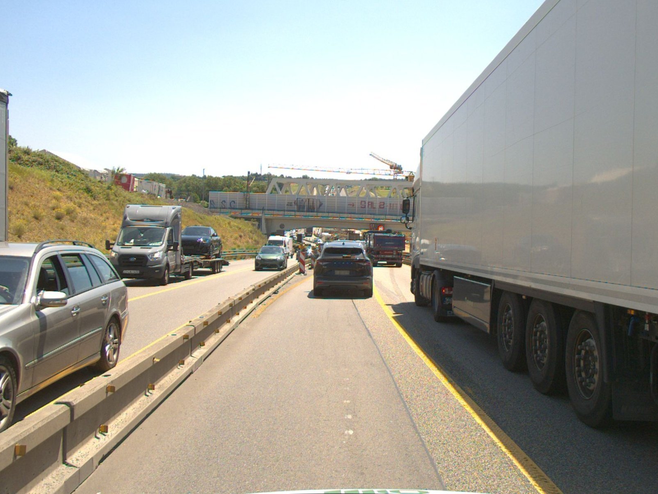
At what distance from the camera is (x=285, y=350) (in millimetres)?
9677

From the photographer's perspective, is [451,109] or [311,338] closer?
[311,338]

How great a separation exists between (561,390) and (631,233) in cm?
217

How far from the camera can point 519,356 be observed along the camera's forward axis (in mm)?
7970

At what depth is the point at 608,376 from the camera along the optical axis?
5.55 metres

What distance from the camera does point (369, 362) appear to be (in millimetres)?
8799

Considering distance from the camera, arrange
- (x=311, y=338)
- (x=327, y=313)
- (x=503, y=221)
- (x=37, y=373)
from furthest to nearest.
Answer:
(x=327, y=313) → (x=311, y=338) → (x=503, y=221) → (x=37, y=373)

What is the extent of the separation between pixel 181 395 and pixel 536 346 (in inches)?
153

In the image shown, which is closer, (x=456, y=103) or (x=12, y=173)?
(x=456, y=103)

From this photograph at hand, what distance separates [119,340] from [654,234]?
6129 mm

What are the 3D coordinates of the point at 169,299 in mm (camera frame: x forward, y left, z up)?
(18458, 4414, -1374)

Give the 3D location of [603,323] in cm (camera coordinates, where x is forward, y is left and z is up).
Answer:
(556, -232, -61)

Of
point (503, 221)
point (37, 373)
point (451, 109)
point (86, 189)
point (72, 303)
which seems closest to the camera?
point (37, 373)

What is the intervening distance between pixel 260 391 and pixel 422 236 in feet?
31.4

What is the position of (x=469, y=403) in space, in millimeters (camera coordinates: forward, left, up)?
(6583, -1395, -1476)

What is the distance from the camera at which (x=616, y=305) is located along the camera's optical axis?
5018 millimetres

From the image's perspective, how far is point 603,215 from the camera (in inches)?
211

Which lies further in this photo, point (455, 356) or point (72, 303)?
point (455, 356)

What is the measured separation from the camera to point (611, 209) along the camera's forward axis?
17.2 ft

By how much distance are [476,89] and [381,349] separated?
4016 millimetres

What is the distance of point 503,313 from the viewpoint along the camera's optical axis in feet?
28.1

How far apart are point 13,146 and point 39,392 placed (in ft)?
26.4

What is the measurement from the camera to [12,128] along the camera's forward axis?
1256 centimetres
